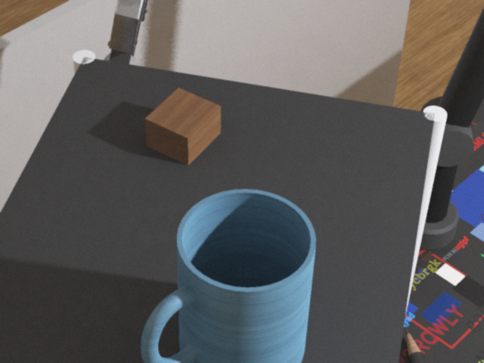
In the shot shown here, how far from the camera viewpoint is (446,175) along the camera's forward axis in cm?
126.2

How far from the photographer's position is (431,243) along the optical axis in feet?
4.330

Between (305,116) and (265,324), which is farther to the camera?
(305,116)

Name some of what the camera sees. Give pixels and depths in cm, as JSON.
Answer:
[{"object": "block", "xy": [183, 125], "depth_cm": 80.5}]

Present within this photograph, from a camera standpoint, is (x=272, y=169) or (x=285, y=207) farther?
(x=272, y=169)

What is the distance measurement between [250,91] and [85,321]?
0.261 metres

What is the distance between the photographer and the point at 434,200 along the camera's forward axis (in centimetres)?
129.0

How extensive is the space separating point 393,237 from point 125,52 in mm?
450

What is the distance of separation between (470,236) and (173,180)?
0.646m

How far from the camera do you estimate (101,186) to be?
79.6 centimetres

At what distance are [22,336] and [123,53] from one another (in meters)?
0.494

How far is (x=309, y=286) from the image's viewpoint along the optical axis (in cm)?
63.8

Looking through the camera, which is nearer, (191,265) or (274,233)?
(191,265)

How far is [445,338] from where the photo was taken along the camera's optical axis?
1236mm

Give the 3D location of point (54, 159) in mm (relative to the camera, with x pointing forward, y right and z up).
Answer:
(816, -141, 17)

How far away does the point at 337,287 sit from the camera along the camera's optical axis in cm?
73.2

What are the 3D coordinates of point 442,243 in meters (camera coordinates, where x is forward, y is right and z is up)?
(1.325, 0.245, -0.076)

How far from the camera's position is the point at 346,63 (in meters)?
2.027
